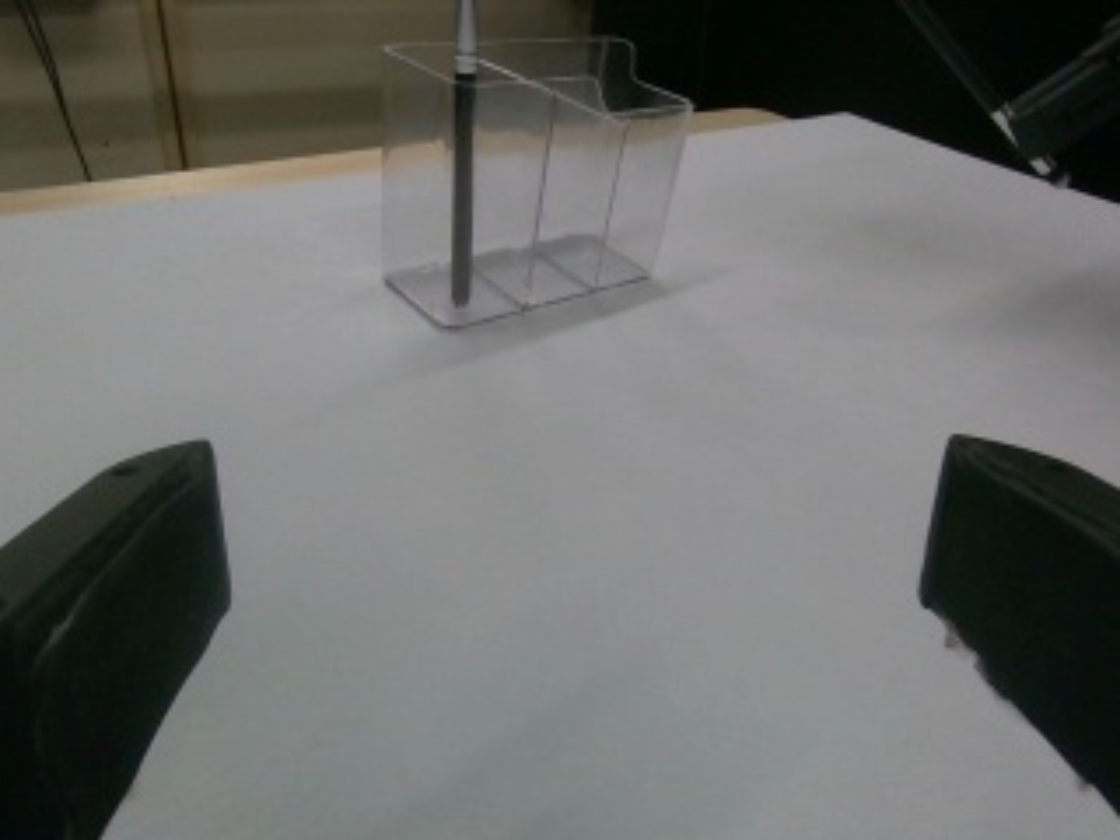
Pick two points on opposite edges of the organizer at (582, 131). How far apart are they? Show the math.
Physical span ≈ 13.3 cm
Edge pixels: (383, 183), (673, 183)
Apparent span = 673 - 383 = 290 px
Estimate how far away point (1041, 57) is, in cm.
100.1
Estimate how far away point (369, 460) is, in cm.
25.4
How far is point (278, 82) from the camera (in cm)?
147.0
